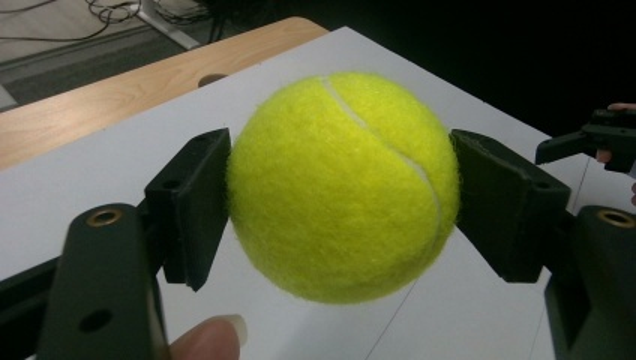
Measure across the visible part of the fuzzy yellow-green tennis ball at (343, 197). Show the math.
Physical size ≈ 5.4 cm
Edge pixels: (343, 72), (343, 303)
Apparent size = 303 − 72 = 231 px
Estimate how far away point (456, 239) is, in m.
0.293
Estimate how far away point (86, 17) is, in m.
1.712
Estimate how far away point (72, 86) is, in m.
1.342
